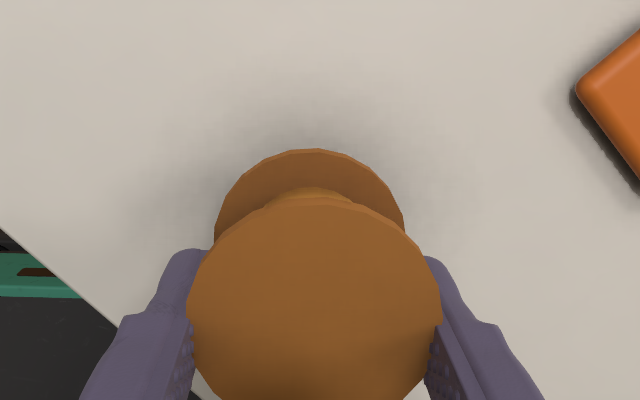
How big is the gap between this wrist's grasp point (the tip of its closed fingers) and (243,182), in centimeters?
3.3

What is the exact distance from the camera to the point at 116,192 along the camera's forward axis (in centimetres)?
19.7

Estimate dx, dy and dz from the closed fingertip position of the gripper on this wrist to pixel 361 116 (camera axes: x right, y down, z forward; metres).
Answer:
(0.017, -0.050, 0.025)

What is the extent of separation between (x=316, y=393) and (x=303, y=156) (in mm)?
63

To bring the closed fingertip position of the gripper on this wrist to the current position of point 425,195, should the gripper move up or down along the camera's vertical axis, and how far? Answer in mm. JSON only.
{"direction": "up", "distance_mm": 24}

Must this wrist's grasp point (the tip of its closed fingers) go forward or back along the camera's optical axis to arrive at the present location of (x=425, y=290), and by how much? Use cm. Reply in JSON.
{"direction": "back", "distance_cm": 4.1}

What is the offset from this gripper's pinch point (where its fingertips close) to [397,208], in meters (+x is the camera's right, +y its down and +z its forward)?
(0.025, -0.020, 0.001)

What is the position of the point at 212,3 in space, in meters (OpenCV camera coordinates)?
(-0.033, -0.060, 0.180)

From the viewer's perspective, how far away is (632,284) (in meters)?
0.216

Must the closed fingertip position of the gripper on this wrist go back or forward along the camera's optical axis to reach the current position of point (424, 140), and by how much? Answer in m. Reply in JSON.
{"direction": "forward", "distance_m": 0.029}

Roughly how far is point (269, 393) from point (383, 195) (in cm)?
6.3

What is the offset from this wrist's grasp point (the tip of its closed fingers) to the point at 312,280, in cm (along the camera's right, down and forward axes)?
(0.2, -0.6, -4.2)

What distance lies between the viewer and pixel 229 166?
0.642 feet

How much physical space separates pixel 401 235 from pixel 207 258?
4.0 cm

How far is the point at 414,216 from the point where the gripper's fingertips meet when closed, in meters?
0.054

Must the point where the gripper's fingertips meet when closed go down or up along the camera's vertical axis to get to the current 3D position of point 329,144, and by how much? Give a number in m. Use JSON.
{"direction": "up", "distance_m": 0.041}

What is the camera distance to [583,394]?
0.230 meters

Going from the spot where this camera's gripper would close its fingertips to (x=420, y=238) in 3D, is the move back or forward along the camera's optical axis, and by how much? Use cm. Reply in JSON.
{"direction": "forward", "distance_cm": 3.9}

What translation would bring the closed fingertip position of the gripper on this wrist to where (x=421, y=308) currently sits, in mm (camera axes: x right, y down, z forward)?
(25, 1, -39)

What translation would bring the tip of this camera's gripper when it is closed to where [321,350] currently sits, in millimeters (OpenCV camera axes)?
(4, 11, -37)
